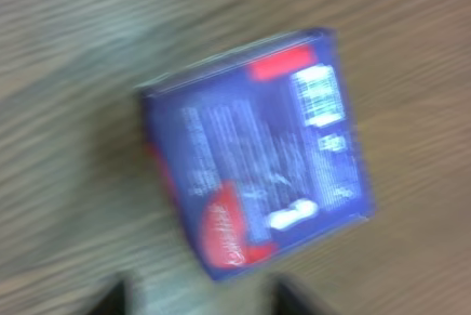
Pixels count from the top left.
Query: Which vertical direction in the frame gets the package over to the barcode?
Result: Up.
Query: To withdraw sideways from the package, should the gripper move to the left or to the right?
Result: Left.
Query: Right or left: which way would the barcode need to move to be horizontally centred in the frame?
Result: Left.
